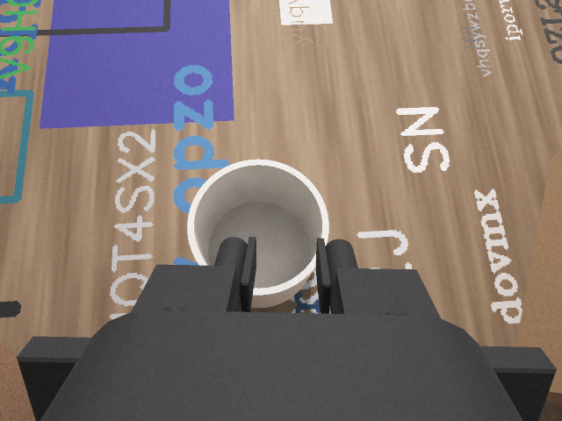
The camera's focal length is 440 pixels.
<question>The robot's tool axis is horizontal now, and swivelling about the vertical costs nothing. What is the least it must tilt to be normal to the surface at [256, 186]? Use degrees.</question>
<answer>0°.</answer>
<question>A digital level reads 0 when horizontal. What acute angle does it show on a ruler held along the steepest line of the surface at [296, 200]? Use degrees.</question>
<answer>90°.</answer>
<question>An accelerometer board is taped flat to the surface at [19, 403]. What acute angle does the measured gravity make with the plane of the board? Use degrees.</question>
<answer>9°.</answer>
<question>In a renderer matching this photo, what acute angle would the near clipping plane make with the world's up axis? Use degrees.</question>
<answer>72°.</answer>
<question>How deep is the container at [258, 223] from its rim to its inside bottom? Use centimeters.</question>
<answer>4.1 cm.</answer>
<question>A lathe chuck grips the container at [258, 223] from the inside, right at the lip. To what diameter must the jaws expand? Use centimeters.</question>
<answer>4.6 cm.</answer>
